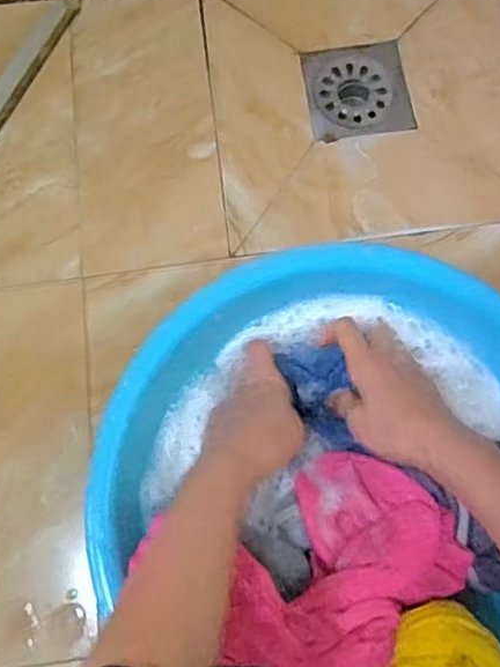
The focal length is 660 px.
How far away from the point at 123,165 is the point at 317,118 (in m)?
0.190

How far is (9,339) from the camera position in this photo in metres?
0.578

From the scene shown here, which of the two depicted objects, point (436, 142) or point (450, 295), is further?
point (436, 142)

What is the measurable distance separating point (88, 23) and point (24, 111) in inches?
4.39

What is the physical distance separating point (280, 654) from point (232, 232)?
338mm

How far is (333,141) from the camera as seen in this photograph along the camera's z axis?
0.617 metres

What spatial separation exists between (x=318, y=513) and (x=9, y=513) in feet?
0.827

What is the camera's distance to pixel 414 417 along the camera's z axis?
44.1cm

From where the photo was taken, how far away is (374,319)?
1.706 feet

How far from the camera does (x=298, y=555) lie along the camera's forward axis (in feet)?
1.546

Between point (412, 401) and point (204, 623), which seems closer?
point (204, 623)

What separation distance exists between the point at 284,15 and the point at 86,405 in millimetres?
424

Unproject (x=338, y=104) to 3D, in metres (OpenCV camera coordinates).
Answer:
(0.087, -0.224, 0.628)

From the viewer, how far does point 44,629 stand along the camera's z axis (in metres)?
0.540

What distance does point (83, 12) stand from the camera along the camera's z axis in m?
0.645

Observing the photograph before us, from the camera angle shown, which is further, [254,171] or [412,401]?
[254,171]

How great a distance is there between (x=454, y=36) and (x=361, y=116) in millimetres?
129

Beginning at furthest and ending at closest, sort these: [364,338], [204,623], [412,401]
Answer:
[364,338], [412,401], [204,623]

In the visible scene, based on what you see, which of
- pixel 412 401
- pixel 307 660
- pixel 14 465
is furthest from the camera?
pixel 14 465

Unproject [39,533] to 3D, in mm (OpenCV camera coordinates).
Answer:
(-166, 157, 556)

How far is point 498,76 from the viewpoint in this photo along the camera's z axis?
613 millimetres

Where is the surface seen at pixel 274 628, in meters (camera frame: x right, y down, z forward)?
(0.015, 0.171, 0.407)

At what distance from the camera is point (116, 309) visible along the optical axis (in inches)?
22.94
